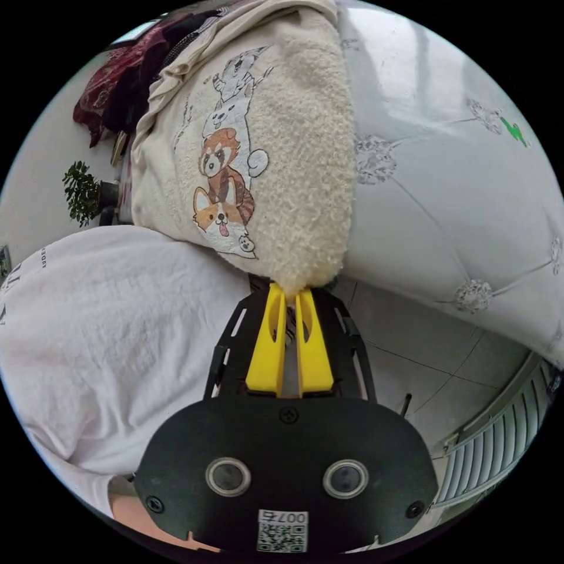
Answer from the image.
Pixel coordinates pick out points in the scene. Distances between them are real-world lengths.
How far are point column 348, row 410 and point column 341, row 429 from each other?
7 millimeters
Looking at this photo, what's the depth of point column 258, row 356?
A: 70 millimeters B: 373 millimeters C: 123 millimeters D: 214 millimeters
A
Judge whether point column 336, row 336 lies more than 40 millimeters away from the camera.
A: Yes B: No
A
